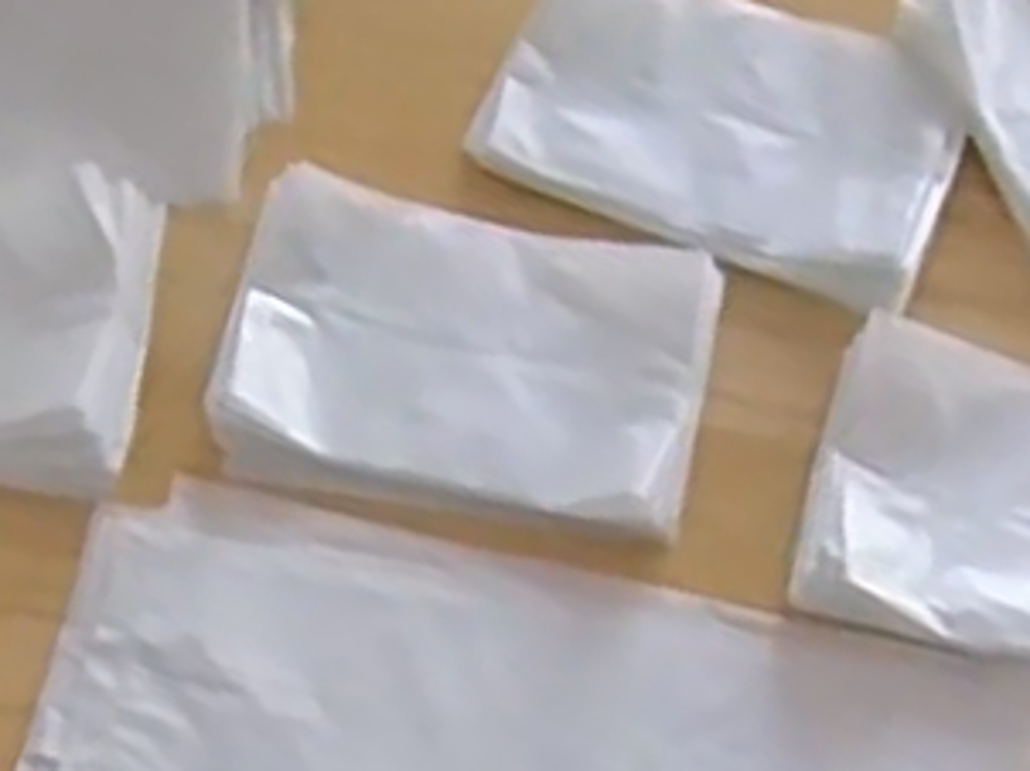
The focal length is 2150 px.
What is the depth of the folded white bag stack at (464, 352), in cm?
59.6
